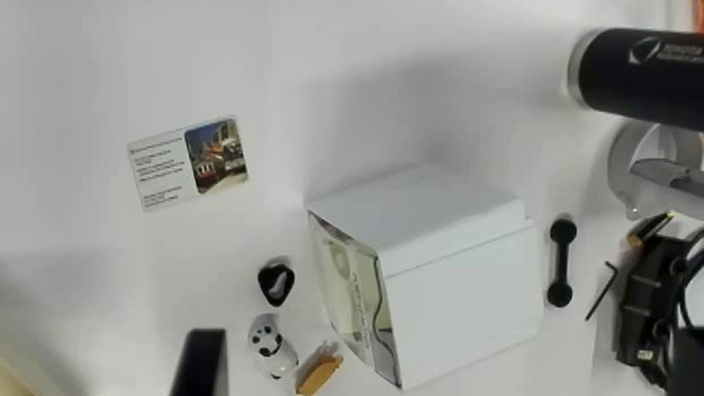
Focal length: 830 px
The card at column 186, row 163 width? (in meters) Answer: 0.053 meters
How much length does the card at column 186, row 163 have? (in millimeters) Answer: 84 millimeters
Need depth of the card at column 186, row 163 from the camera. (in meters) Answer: 0.614 meters
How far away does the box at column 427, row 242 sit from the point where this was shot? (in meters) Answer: 0.546 meters
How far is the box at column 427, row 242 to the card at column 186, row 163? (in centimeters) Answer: 19.1 centimeters
